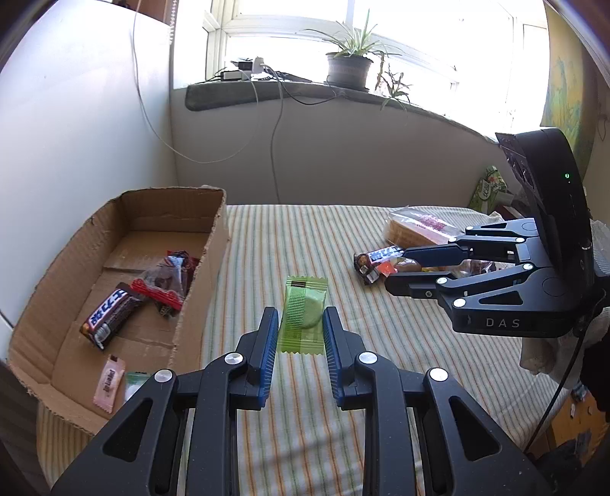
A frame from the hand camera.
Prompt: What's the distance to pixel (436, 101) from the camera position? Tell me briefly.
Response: Roughly 47.7 inches.

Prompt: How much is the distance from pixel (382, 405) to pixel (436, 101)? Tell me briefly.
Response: ~74.3 inches

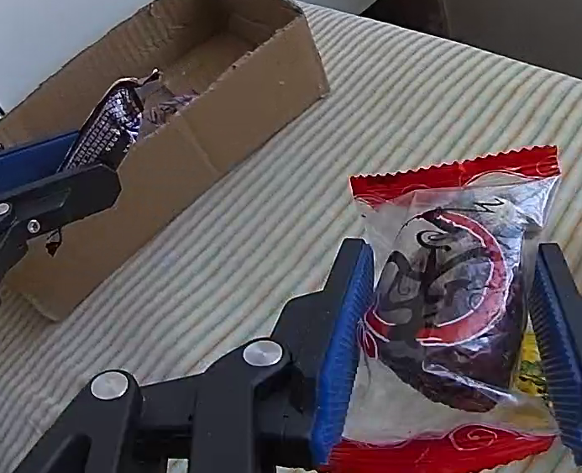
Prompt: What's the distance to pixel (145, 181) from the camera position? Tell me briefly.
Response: Roughly 11.6 inches.

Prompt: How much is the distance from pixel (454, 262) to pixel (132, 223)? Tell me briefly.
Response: ~9.6 inches

